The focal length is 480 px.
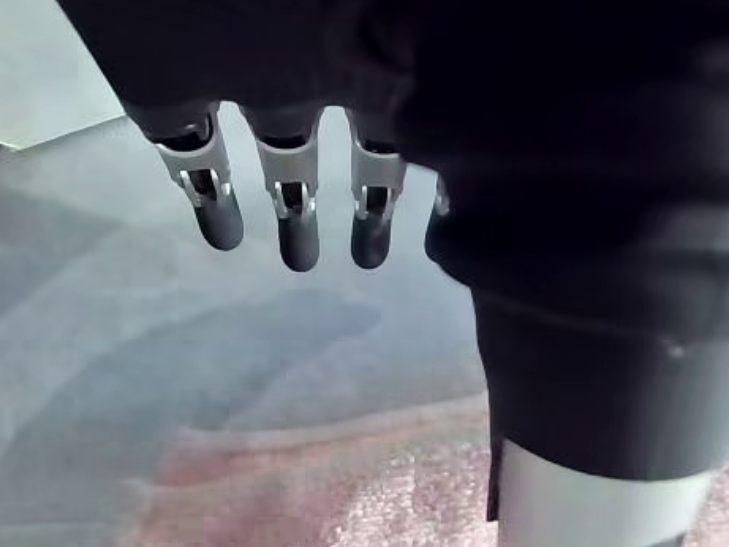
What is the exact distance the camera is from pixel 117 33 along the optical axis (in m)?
0.071

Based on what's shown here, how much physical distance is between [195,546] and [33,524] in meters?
0.077

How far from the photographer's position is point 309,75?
0.067m

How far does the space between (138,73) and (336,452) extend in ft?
0.516

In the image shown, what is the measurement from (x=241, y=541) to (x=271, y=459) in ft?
0.124

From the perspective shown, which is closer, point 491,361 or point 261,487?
point 491,361

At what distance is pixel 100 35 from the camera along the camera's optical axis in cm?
7.4

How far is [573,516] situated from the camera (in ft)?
0.192

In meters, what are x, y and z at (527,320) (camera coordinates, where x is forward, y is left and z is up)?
(0.055, -0.019, -0.006)

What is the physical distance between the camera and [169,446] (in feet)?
0.670

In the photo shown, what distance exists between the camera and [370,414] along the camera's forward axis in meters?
0.193

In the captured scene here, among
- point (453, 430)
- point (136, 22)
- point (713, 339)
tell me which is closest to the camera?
point (713, 339)

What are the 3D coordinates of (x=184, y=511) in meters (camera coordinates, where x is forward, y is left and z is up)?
(0.202, 0.078, -0.103)

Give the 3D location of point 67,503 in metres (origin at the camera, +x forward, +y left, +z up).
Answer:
(0.210, 0.132, -0.102)

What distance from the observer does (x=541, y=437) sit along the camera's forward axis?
59mm

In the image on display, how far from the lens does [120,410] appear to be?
20.8 centimetres

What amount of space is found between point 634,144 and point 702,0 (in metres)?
0.011

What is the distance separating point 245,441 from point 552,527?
0.163 metres

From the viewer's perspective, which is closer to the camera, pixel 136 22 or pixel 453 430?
pixel 136 22

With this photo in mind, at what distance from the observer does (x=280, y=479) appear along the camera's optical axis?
19.6 cm

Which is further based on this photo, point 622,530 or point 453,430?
point 453,430

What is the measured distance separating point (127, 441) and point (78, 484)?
31 millimetres

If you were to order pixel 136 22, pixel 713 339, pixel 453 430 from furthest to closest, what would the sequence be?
pixel 453 430 > pixel 136 22 > pixel 713 339
